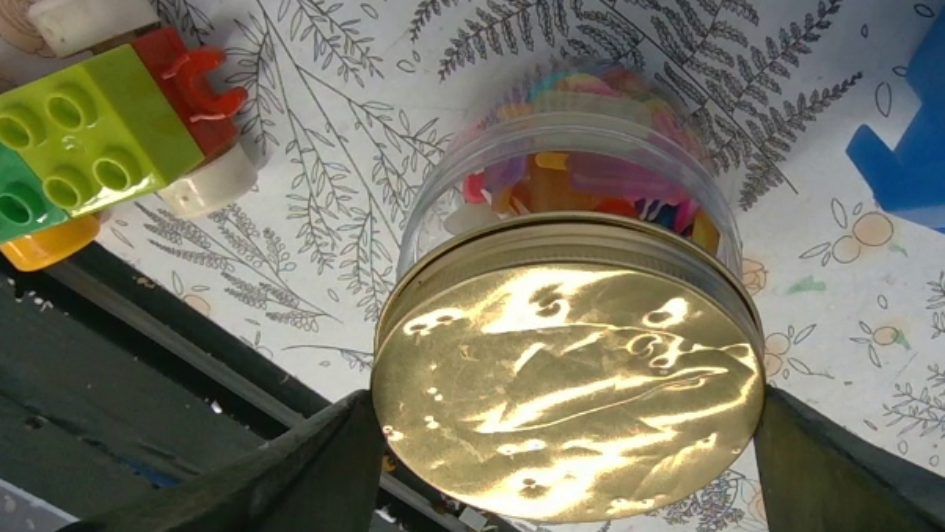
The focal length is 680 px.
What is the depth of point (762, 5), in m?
0.177
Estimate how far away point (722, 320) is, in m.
0.128
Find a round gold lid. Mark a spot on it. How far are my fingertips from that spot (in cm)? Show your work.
Where the fingertips would meet: at (567, 403), depth: about 14.9 cm
Round gold lid: at (567, 378), depth: about 13.4 cm
Ahead = object depth - fingertip depth = 13.4 - 14.9 = -1.5 cm
Right of the fingertips: about 0.0 cm
Down from the fingertips: about -0.7 cm
Distance = sqrt(ahead^2 + right^2 + down^2) = sqrt((-1.5)^2 + 0.0^2 + (-0.7)^2) = 1.7 cm
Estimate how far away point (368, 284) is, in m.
0.239
